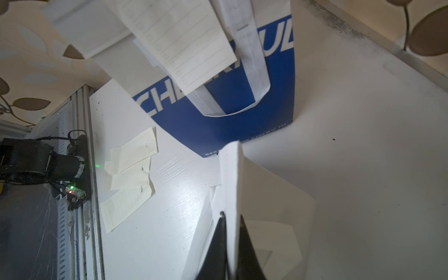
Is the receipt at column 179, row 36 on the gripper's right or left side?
left
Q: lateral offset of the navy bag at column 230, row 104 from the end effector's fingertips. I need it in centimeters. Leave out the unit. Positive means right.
0.2
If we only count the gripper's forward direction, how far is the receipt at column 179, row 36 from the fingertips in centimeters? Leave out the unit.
10.9
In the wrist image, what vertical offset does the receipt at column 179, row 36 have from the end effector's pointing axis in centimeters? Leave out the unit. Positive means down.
-10.1
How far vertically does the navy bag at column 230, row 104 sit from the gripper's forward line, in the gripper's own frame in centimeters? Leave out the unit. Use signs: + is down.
-2.8
